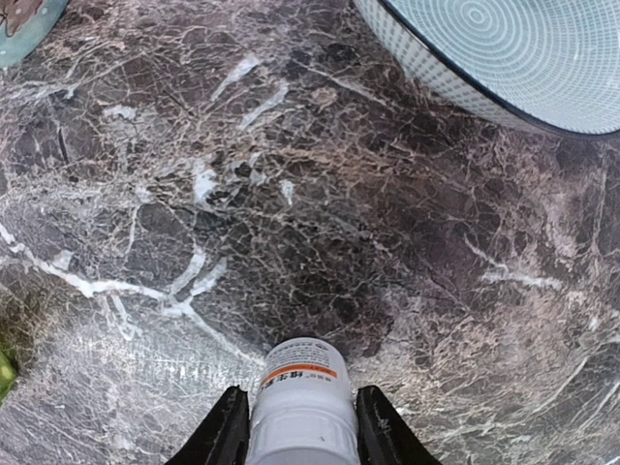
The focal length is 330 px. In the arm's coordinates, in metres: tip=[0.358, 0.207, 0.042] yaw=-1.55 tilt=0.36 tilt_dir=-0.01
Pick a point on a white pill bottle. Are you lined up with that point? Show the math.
White pill bottle: at (304, 420)
Going straight down, the gripper lands at: (302, 401)
Error right in the image ≈ 0.000 m
Error up in the image ≈ 0.007 m (measured parallel to the ground, though from here the point appears below the landing spot)
Image right, in the arm's axes = (cos(yaw), sin(yaw)) = (cos(-1.55), sin(-1.55)) = (0.021, -1.000)
Image up, in the arm's axes = (-sin(yaw), cos(yaw)) = (1.000, 0.021)
Move = error right × image right + error up × image up = 0.000 × (0.021, -1.000) + 0.007 × (1.000, 0.021) = (0.007, 0.000) m
New position = tip + move = (0.358, 0.207) + (0.007, 0.000) = (0.365, 0.207) m
Length of the move = √(0.007² + 0.000²) = 0.007 m
Lined up (within 0.02 m)? 0.007 < 0.02, so yes
